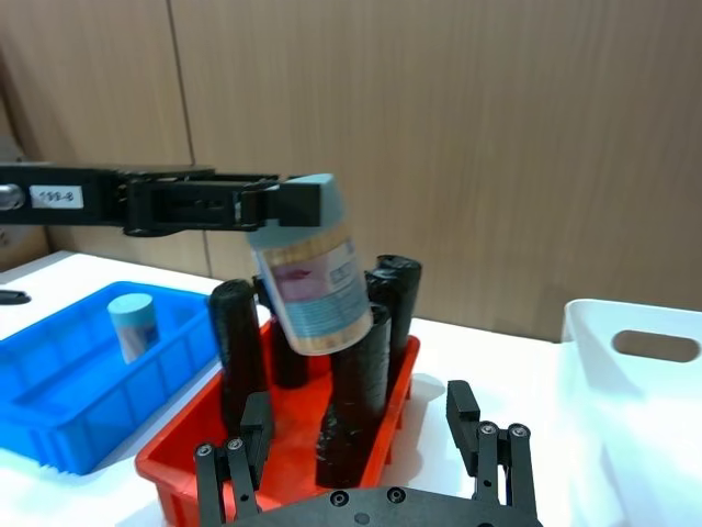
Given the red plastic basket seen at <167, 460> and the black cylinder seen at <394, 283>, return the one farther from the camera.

The more distant is the black cylinder.

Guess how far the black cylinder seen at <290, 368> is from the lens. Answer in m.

Depth: 0.484 m.

